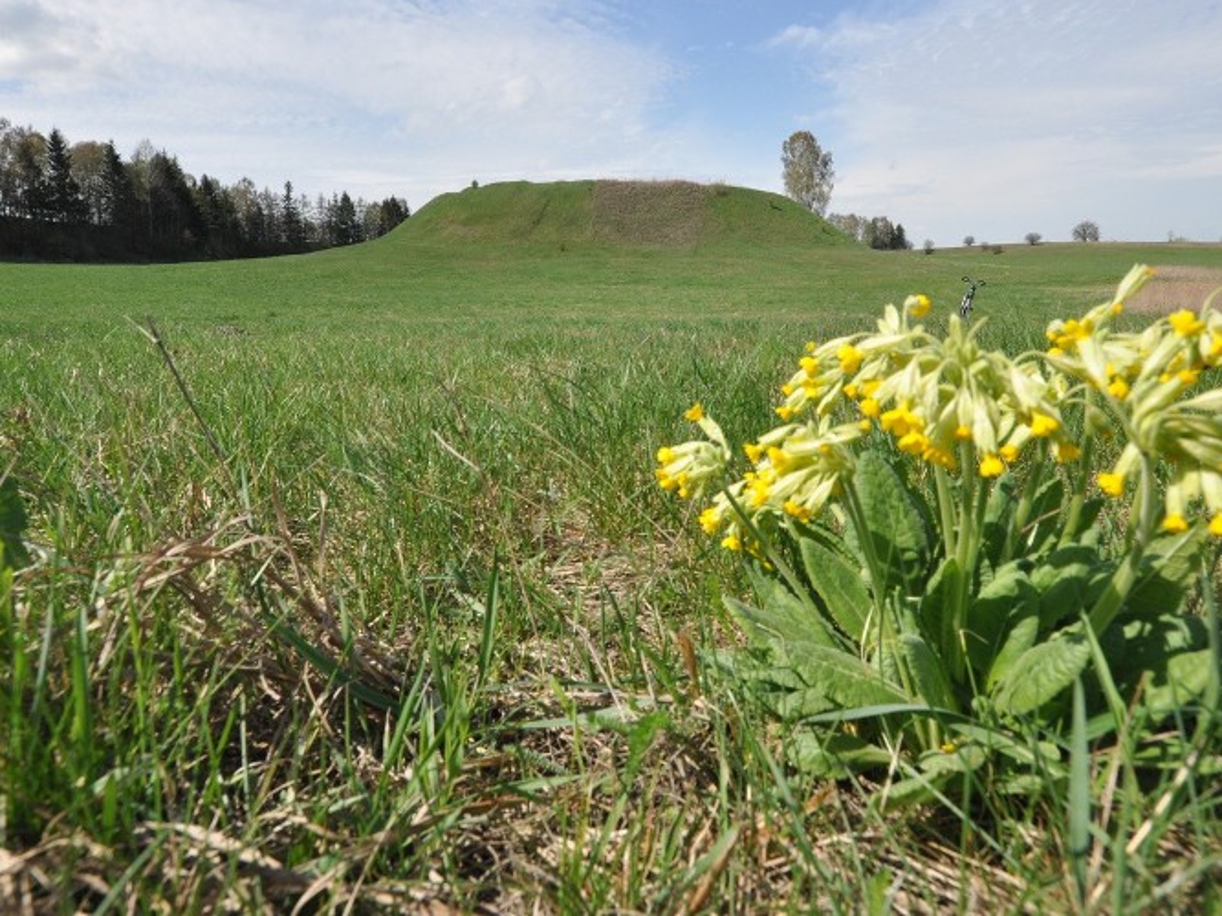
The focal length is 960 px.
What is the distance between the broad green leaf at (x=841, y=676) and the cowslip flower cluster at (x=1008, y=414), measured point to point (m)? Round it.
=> approx 0.14 meters
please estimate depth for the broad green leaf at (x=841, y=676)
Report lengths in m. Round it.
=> Looks like 0.44 meters.
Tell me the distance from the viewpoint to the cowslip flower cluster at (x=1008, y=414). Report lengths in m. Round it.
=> It's roughly 0.43 meters from the lens.
